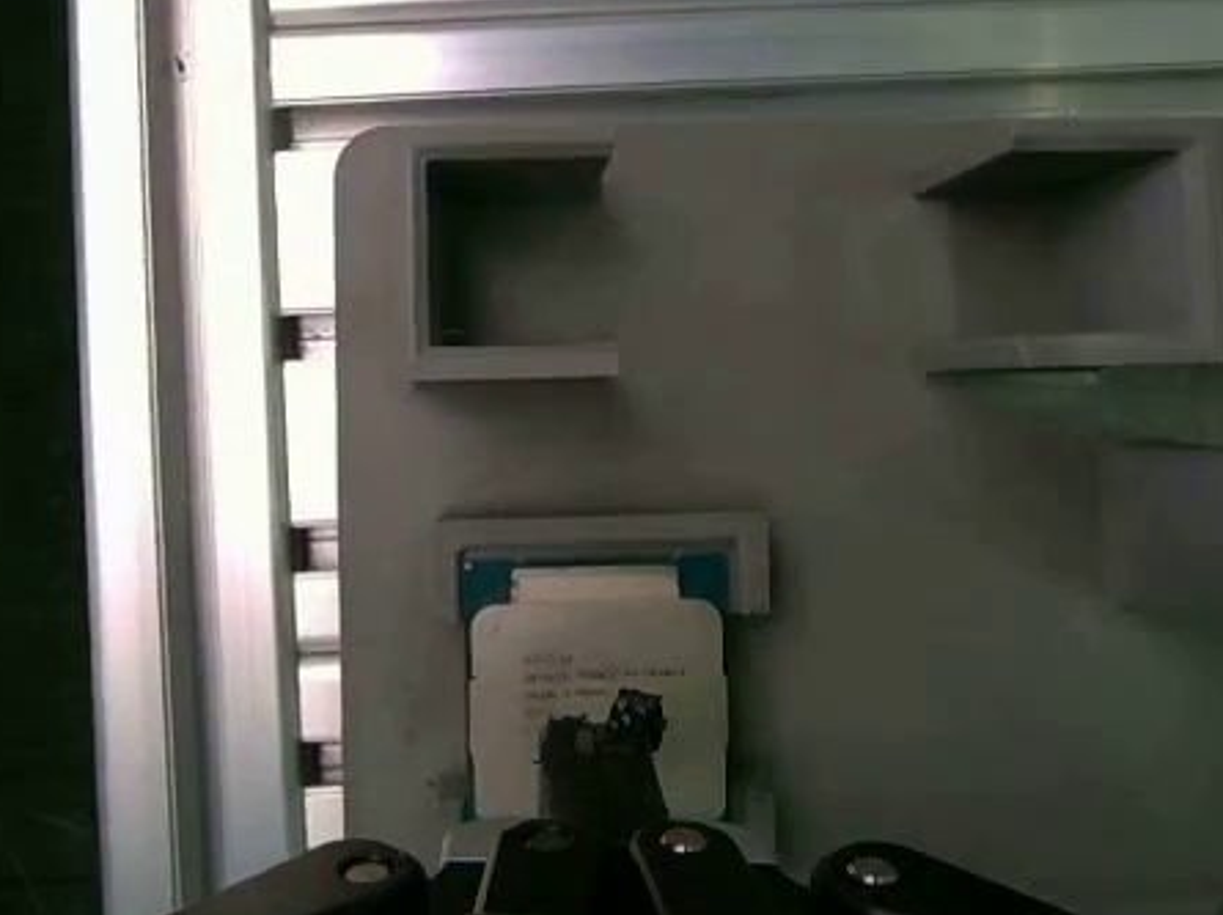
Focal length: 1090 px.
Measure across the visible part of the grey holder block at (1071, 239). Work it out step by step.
True span ≈ 3.6 cm
Endpoints: (1067, 133), (1077, 367)
Apparent span = √((1077 - 1067)² + (367 - 133)²) = 234 px
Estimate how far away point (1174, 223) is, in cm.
16.9
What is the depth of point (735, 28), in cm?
21.1
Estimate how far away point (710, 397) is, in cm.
20.2
